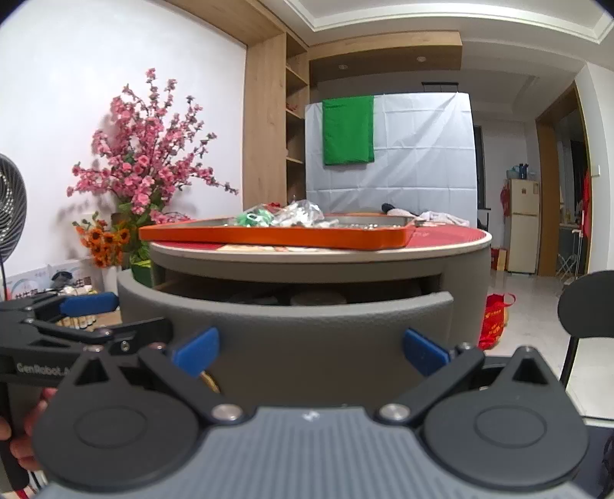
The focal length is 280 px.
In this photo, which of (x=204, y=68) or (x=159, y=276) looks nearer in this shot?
(x=159, y=276)

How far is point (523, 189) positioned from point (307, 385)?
14.494 ft

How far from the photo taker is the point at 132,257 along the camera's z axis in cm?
112.4

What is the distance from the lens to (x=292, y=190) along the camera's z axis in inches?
86.30

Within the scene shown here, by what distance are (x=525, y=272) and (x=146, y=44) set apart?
490.8cm

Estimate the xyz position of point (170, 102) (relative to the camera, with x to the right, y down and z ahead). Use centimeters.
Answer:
(-62.4, -71.3, 102.4)

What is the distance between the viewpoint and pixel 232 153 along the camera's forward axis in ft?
6.55

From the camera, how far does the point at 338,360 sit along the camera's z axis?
134 millimetres

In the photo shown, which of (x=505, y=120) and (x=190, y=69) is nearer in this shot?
(x=190, y=69)

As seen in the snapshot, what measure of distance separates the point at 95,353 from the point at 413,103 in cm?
214.8

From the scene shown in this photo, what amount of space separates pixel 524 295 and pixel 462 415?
3281mm

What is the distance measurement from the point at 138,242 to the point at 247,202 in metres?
1.10

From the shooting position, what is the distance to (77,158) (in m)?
0.94

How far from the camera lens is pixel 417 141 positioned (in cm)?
173.7

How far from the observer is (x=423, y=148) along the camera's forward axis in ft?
5.67

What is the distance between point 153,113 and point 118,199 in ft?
1.53

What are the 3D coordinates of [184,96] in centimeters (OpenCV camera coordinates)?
(-80.7, -106.6, 148.4)

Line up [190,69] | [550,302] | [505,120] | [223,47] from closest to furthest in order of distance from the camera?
[190,69] → [223,47] → [550,302] → [505,120]

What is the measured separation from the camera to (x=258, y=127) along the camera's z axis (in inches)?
78.65

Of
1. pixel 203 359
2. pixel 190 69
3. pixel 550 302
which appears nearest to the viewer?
pixel 203 359

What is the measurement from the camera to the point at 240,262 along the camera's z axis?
203 mm

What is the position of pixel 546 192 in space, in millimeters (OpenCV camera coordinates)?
(3359, -979, 2890)

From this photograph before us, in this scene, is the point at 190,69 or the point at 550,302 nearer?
the point at 190,69
